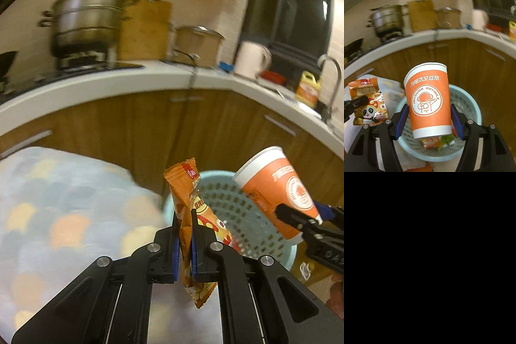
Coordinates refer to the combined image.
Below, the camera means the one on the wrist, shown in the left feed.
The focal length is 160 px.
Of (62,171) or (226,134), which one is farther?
(226,134)

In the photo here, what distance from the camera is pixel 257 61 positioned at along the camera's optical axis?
0.63 meters

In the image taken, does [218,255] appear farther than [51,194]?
No

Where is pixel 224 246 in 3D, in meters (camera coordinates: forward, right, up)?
(0.073, 0.026, -0.038)

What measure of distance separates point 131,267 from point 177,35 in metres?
0.97

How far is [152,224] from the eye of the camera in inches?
7.27

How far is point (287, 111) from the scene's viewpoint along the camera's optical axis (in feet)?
1.49

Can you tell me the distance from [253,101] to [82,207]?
2.191 ft

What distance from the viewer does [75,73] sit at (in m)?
0.31

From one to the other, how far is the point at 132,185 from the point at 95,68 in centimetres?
43.2

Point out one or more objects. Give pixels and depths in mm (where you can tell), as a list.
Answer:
- pastel scale-pattern cloth [41, 211]
- white counter [105, 87]: 311 mm
- pot [86, 27]
- orange snack packet [186, 200]: 98 mm
- light blue trash basket [240, 219]: 394 mm

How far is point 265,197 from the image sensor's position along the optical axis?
15.6 cm

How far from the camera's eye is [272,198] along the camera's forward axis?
151mm

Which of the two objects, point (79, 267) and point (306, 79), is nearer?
point (79, 267)

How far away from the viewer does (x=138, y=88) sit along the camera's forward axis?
0.37 meters

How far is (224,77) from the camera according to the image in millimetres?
565

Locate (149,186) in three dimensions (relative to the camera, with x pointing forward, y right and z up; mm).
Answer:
(676, -96, -60)

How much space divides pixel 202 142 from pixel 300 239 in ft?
2.18
